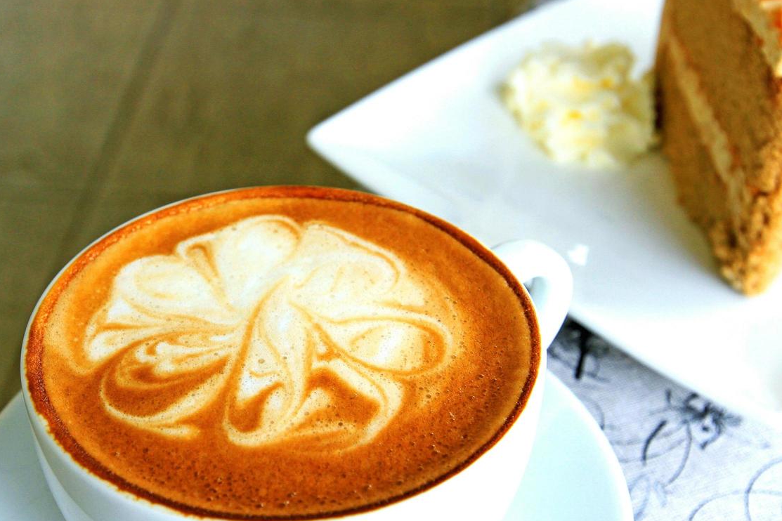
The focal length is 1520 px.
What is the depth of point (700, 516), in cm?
31.9
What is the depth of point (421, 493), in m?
0.254
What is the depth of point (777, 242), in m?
0.393
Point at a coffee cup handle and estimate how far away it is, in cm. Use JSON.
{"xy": [540, 281], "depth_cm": 30.8}
